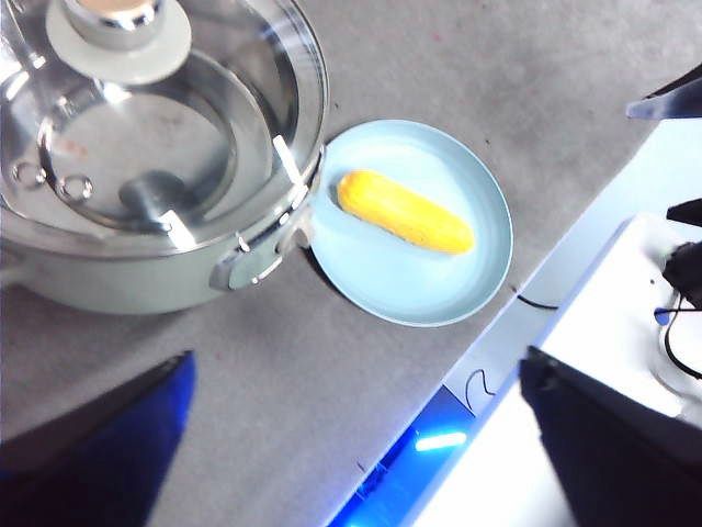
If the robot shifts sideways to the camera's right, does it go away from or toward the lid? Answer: Away from.
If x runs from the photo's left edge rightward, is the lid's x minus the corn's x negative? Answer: Yes.
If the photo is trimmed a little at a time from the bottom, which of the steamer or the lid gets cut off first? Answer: The steamer.
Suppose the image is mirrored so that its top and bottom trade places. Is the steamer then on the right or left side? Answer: Left.
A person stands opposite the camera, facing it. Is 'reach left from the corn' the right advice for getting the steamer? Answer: No.
